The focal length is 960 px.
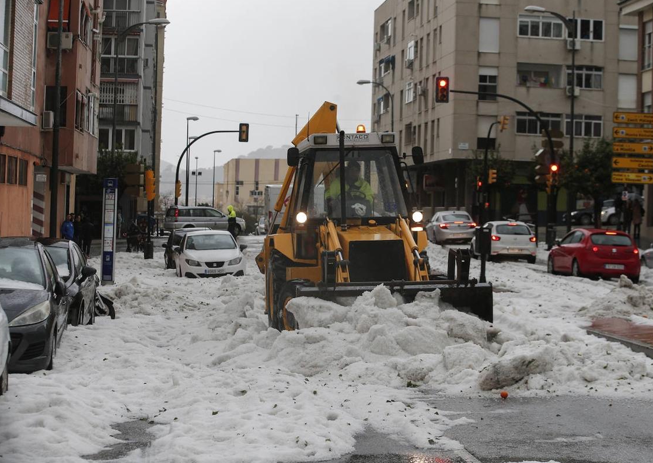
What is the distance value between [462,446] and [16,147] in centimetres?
2349

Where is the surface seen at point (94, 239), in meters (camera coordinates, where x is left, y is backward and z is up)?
(13.56, -56.11, -0.49)

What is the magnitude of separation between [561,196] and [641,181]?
34075 millimetres

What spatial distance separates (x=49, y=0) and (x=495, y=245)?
17477 millimetres

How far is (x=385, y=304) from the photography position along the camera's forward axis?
36.6ft

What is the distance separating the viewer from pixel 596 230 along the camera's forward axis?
27.4 m

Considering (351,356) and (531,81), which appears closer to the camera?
(351,356)

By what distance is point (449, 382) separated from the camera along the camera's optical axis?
9.64 m

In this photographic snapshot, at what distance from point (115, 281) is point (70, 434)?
1760cm

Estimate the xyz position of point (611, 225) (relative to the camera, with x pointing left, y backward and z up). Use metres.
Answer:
(-16.73, -56.73, 0.36)

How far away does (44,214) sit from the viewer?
3417 centimetres

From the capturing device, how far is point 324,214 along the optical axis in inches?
519

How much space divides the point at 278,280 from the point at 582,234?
16586mm

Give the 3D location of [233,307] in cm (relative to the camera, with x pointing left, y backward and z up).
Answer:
(143, -1485, -117)

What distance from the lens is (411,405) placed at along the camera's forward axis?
8576 mm

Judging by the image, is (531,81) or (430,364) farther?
(531,81)

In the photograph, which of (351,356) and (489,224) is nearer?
(351,356)

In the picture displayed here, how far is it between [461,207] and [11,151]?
42.4 m

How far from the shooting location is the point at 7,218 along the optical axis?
2747cm

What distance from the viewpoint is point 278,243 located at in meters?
13.4

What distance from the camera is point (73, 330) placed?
13.0 m

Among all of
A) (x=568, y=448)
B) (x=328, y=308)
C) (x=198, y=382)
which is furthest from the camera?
(x=328, y=308)

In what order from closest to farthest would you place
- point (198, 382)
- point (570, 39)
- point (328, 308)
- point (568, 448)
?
point (568, 448)
point (198, 382)
point (328, 308)
point (570, 39)
